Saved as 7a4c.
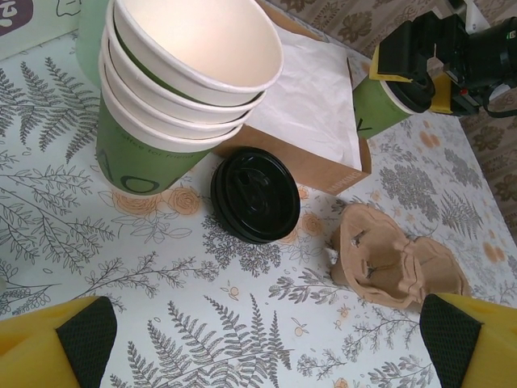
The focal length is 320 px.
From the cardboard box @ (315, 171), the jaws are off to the left as seen in the photo.
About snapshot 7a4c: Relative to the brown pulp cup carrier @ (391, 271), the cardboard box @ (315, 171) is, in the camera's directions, 87 mm to the left, 111 mm up and 3 mm back.
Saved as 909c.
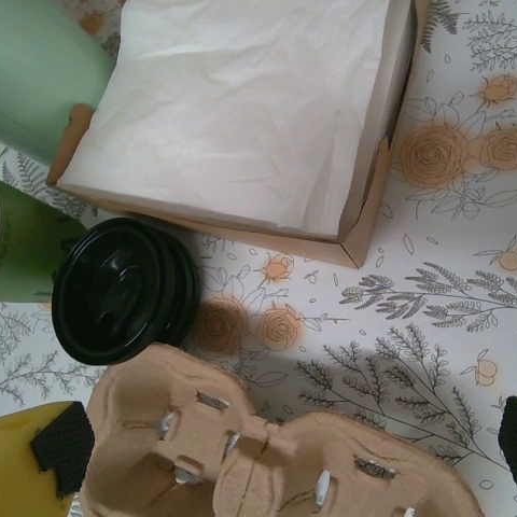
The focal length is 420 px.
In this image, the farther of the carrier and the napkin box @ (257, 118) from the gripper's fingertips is the napkin box.
